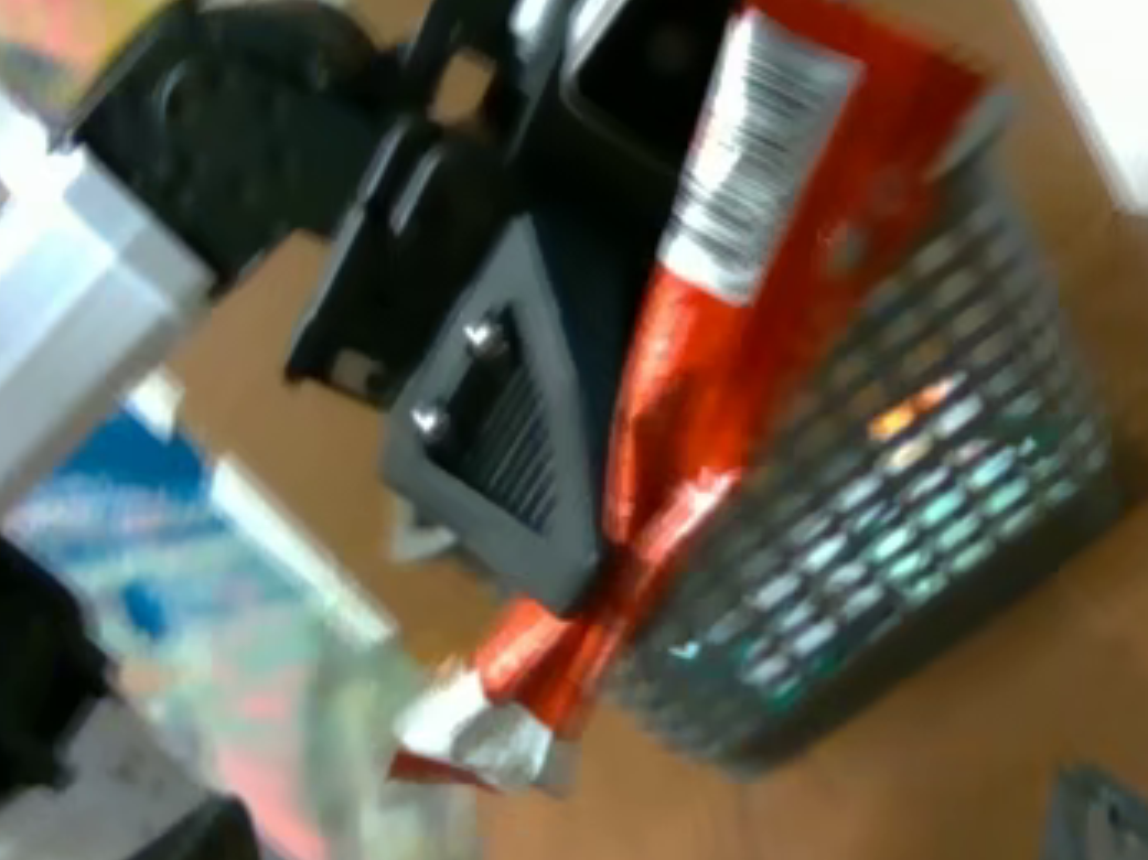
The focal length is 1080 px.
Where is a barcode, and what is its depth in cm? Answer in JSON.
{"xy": [779, 87], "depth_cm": 12.7}
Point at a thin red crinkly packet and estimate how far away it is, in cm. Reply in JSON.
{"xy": [845, 100], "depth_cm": 12.7}
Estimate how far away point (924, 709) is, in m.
0.664
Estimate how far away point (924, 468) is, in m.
0.633
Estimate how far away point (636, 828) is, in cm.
74.7
